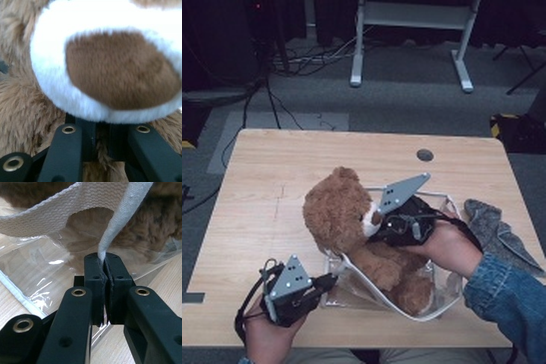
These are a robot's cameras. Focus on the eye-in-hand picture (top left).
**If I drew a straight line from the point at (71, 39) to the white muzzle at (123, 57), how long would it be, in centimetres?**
2.1 centimetres or so.

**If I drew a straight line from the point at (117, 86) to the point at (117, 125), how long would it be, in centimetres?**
2.5 centimetres or so.

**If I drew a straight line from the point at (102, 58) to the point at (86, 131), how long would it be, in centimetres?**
3.8 centimetres or so.

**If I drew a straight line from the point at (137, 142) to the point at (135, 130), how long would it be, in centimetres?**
0.8 centimetres or so.

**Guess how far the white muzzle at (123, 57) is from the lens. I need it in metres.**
It's 0.062 metres away.

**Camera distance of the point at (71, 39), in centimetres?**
It's 6.4 centimetres away.

